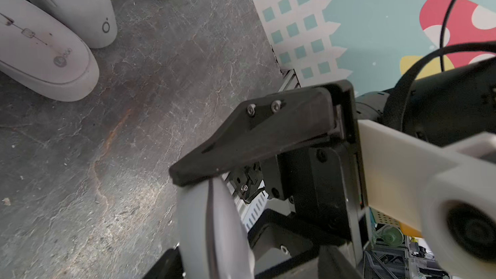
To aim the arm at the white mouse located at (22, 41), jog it 18.2 cm to the left and 6.9 cm up.
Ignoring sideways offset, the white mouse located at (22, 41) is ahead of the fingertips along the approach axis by 13.2 cm.
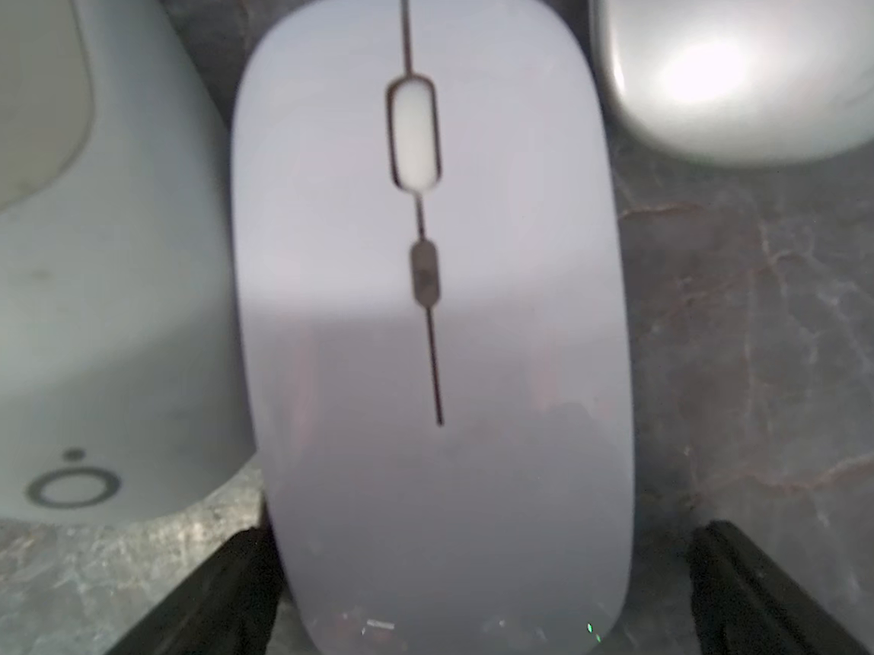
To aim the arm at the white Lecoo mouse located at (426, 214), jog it 0.9 cm to the left and 6.3 cm up.
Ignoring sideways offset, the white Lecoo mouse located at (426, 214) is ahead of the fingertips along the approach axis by 0.7 cm.
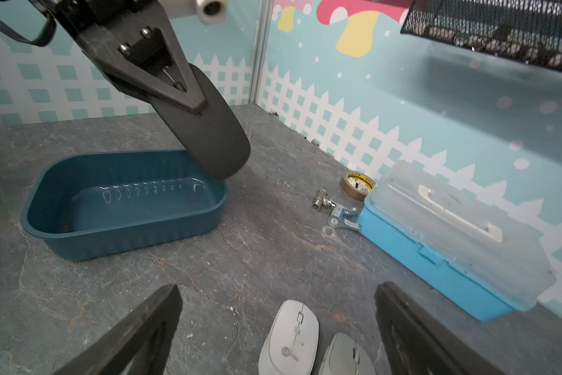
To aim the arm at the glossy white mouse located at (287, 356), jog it 1.0 cm to the right and 18.0 cm down.
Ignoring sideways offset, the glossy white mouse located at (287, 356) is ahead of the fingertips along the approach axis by 6.6 cm.
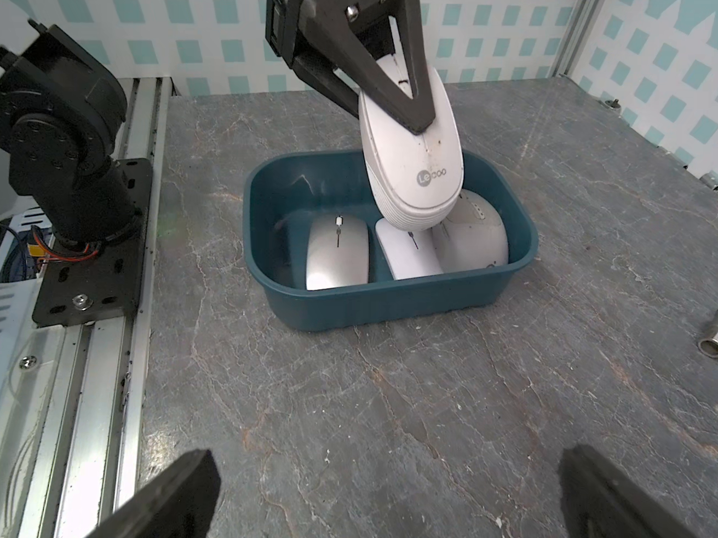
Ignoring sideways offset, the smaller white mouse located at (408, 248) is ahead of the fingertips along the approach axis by 26.0 cm.
